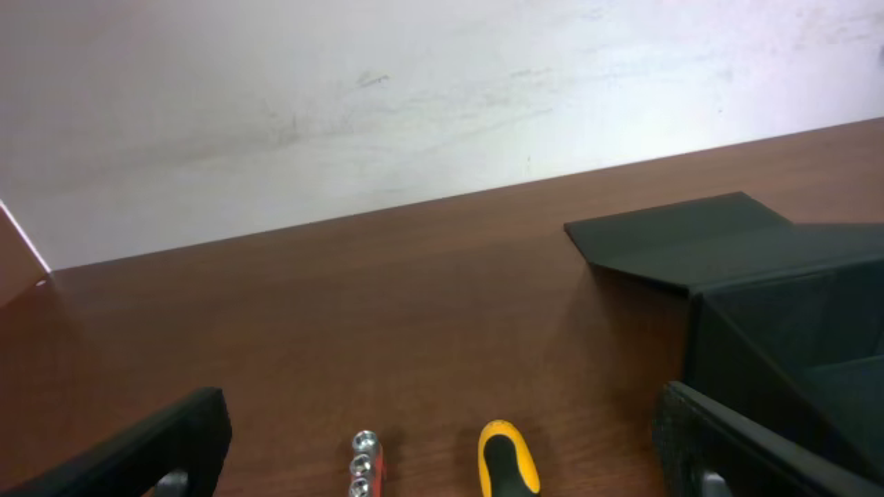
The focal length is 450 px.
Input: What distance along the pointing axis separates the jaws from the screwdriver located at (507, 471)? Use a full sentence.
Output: Depth-wise, along the approach, the screwdriver located at (507, 471) lies in front of the fingers by 3.4in.
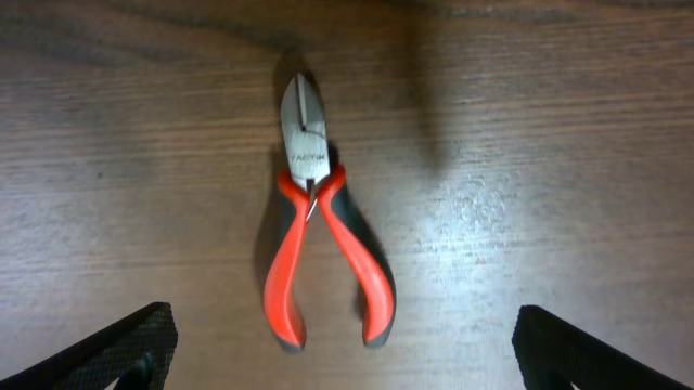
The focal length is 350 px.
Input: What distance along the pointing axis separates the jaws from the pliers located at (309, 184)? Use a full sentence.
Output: Depth-wise, along the approach, the pliers located at (309, 184) lies in front of the fingers by 1.1in.
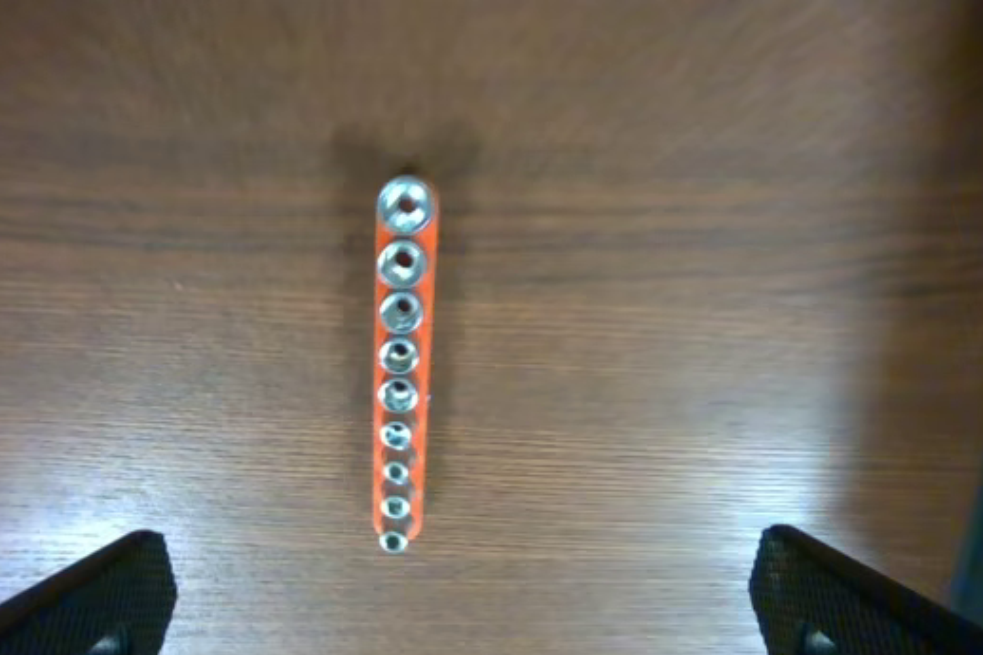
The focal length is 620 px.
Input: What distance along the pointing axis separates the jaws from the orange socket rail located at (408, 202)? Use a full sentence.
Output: Depth-wise, along the approach, the orange socket rail located at (408, 202) lies in front of the fingers by 4.0in.
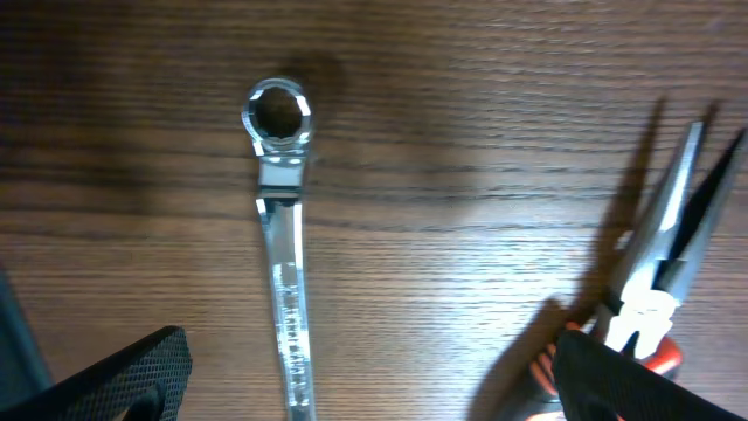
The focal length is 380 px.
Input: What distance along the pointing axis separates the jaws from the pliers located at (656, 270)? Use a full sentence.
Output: Depth-wise, along the approach, the pliers located at (656, 270) lies in front of the fingers by 1.1in.
